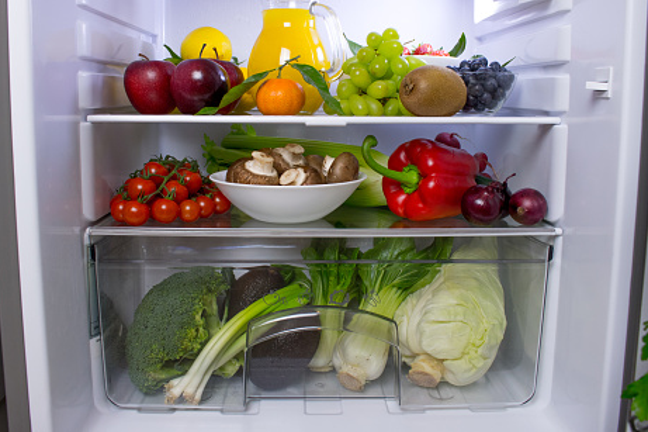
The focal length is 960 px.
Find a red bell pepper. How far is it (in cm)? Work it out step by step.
Position in the image: (423, 178)
Endpoints: (368, 166), (471, 186)
Size in pixels = sqrt((471 - 368)^2 + (186 - 166)^2) = 105 px
Physical size: about 11.4 cm
Distance from the camera = focal length * physical size / size in pixels = 960 * 11.4 / 105 = 104.2 cm
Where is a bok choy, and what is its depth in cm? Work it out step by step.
Position in the image: (384, 300)
Endpoints: (342, 384), (413, 241)
Size in pixels = sqrt((413 - 342)^2 + (384 - 241)^2) = 160 px
Physical size: about 17.3 cm
Distance from the camera = focal length * physical size / size in pixels = 960 * 17.3 / 160 = 103.8 cm
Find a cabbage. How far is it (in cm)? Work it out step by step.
Position in the image: (454, 320)
Endpoints: (425, 386), (491, 238)
Size in pixels = sqrt((491 - 425)^2 + (386 - 238)^2) = 162 px
Physical size: about 17.4 cm
Distance from the camera = focal length * physical size / size in pixels = 960 * 17.4 / 162 = 103.1 cm
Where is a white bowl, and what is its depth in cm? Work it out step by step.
Position in the image: (286, 199)
Endpoints: (225, 196), (347, 197)
Size in pixels = sqrt((347 - 225)^2 + (197 - 196)^2) = 122 px
Physical size: about 13.0 cm
Distance from the camera = focal length * physical size / size in pixels = 960 * 13.0 / 122 = 102.3 cm
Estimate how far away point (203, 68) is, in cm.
100.9
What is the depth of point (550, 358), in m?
1.029
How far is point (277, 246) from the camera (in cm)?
101.4
